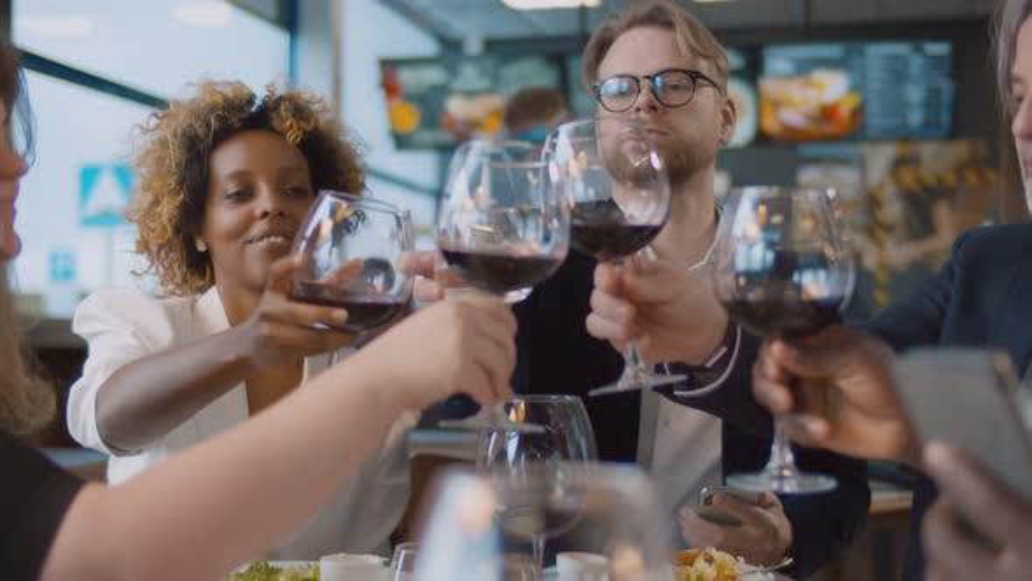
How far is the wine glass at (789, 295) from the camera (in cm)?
115.4
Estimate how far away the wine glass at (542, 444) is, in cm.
136.9
